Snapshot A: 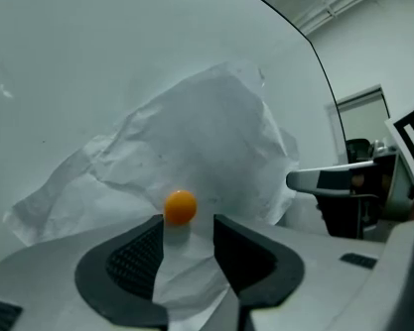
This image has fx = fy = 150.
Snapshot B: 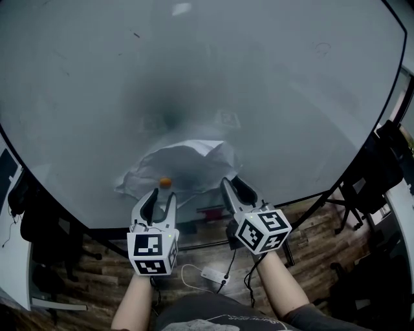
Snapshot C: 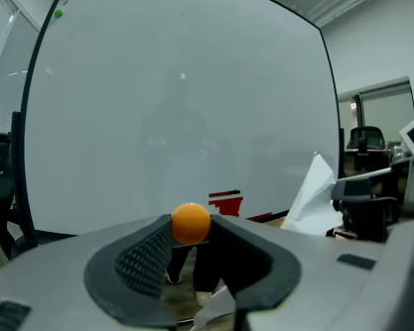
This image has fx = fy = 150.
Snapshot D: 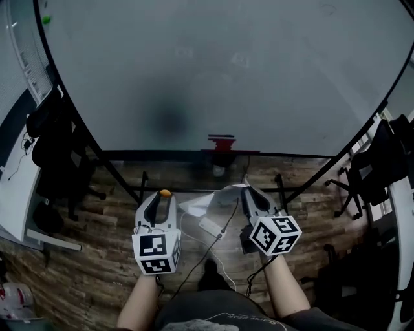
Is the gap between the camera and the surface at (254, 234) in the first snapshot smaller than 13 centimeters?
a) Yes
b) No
a)
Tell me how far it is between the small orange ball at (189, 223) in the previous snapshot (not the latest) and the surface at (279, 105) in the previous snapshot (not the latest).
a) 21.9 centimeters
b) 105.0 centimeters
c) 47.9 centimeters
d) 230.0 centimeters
c)
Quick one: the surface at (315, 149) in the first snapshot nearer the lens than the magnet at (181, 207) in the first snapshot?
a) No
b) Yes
a)
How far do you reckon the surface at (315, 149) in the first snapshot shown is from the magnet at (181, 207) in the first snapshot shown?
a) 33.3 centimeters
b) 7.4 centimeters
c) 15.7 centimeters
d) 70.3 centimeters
a)
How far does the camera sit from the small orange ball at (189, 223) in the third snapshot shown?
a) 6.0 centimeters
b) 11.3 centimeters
b)
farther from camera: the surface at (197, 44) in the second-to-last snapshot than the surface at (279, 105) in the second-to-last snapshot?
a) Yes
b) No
b)
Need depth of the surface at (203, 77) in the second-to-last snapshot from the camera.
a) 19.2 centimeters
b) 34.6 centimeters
b)
